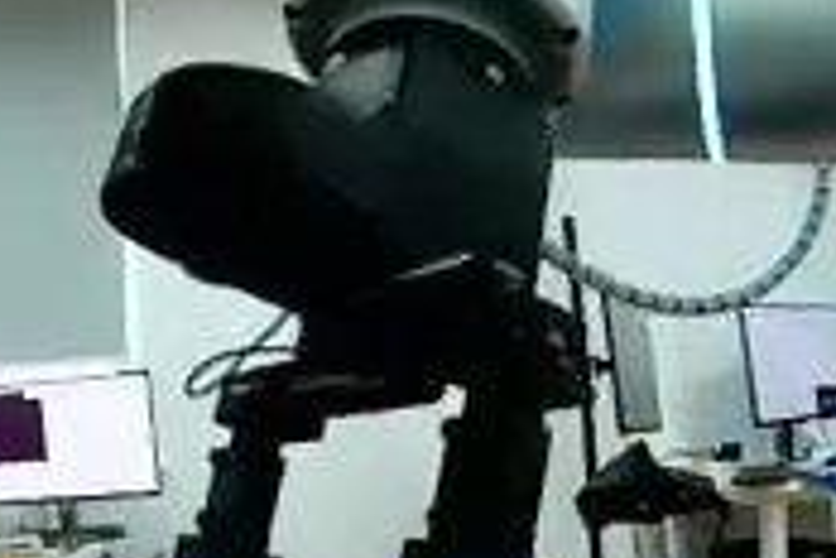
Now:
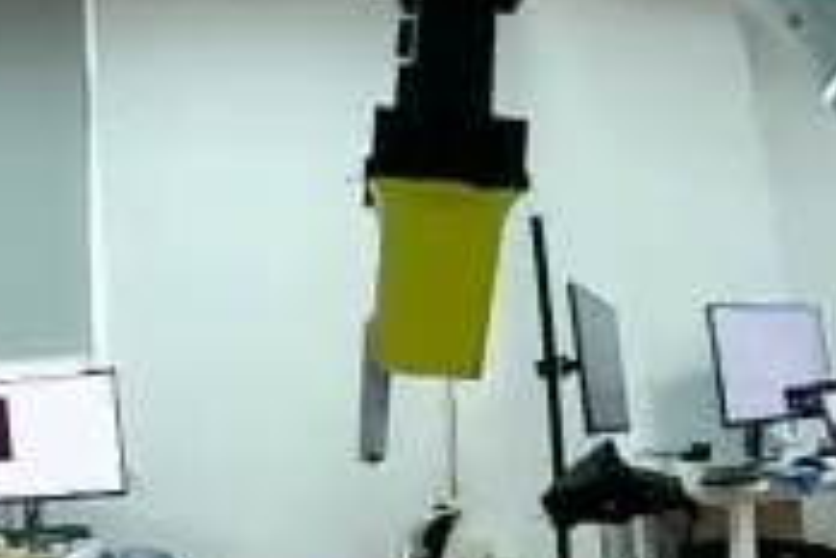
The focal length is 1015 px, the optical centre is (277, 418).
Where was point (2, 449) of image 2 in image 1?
[37, 450]
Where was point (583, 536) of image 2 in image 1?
[615, 536]
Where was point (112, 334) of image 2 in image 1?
[145, 335]
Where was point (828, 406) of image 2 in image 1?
out of view
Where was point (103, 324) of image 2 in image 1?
[136, 326]
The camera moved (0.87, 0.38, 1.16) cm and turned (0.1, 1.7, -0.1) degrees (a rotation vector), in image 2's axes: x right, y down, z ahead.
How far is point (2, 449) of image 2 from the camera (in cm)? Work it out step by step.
In image 1: (37, 450)
Lens distortion: small
With the camera's turn undone = (37, 450) rotated by (-0.1, -1.7, 0.1) degrees = (5, 452)
Parallax in x = 5 - 2 = 3 px, too small to triangulate
Depth by eye ~ 246.2 cm
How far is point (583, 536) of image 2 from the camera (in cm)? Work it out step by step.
In image 1: (615, 536)
Lens distortion: too large to triangulate
Depth by eye ~ 291.0 cm
